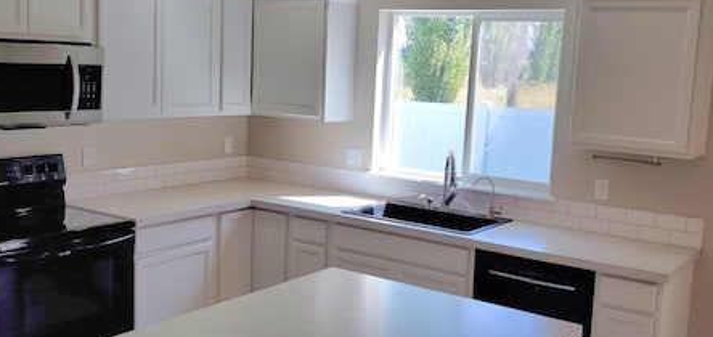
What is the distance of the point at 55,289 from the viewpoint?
3318 mm

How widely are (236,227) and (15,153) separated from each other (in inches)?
46.4

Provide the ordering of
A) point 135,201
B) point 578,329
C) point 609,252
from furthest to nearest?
point 135,201, point 609,252, point 578,329

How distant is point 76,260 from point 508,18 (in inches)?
96.5

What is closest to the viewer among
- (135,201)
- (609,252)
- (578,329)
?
(578,329)

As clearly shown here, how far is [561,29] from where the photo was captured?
3.94m

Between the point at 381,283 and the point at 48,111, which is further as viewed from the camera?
the point at 48,111

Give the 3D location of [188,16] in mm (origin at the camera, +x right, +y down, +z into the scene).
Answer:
(-904, -818, 4188)

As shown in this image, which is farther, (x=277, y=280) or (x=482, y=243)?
(x=277, y=280)

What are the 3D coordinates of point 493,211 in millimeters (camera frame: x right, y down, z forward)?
(730, 226, 4133)

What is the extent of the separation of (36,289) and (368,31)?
232 cm

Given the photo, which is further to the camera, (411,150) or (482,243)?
(411,150)

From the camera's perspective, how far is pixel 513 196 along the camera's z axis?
4.08 m

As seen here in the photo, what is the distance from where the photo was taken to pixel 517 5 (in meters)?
3.99

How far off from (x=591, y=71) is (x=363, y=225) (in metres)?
1.33

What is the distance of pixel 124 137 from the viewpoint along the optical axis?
4.34m

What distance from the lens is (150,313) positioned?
12.7 feet

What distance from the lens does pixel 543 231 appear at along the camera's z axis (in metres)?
3.82

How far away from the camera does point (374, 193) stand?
457 centimetres

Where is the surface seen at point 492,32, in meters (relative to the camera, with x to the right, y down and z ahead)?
(0.73, -0.73, 4.18)

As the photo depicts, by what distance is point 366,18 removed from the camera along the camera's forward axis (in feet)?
14.9

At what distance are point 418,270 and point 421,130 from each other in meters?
1.03

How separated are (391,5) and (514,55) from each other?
794mm
